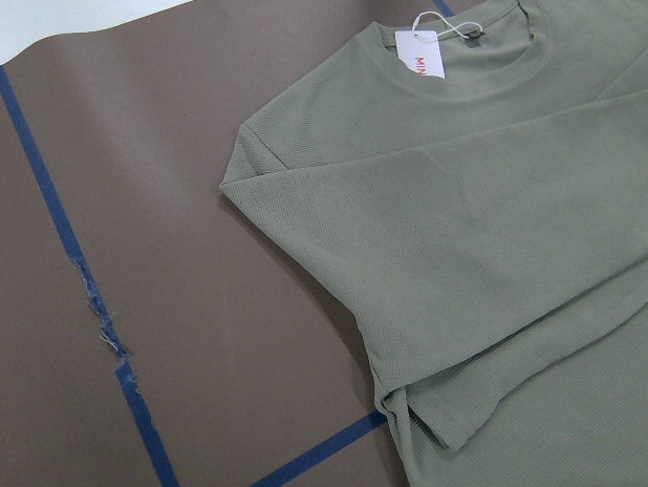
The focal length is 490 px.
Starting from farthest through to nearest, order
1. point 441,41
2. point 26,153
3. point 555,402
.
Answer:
1. point 441,41
2. point 26,153
3. point 555,402

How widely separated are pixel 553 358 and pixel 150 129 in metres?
0.356

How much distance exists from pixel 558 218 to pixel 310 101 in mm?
227

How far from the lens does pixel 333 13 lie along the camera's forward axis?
467mm

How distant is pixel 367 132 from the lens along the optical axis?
41.5cm

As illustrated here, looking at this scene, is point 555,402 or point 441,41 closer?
point 555,402

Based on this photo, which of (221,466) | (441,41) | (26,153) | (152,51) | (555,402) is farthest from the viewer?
(441,41)

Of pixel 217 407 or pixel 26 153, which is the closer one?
pixel 217 407

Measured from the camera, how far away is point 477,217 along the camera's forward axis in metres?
0.390

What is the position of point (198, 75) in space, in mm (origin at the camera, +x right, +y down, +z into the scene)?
(-109, -146, 425)

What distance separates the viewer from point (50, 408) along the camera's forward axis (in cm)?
31.2

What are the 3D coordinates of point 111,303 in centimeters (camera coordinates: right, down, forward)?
(-14.9, 4.2, 34.1)

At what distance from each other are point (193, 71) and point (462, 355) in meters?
0.322

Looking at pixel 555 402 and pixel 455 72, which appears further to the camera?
pixel 455 72

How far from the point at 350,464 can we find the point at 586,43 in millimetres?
447

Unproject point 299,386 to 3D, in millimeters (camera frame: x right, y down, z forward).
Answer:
(-17, 97, 330)

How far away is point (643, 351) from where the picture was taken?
1.172 feet

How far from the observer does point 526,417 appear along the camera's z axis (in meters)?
0.333

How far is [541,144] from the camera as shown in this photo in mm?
423

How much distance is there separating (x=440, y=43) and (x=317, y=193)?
0.664ft

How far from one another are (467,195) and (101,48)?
339mm

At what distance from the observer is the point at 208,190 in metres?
0.382

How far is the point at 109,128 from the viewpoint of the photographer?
39.6 centimetres
